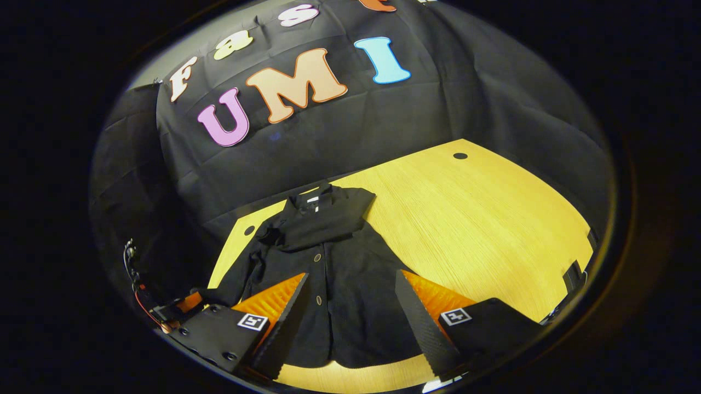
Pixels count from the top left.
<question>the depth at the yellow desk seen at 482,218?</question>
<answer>0.317 m</answer>
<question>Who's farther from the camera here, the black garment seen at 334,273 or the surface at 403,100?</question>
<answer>the surface at 403,100</answer>
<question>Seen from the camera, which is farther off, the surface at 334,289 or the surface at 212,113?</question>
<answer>the surface at 212,113</answer>
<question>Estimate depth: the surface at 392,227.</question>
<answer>0.398 m</answer>
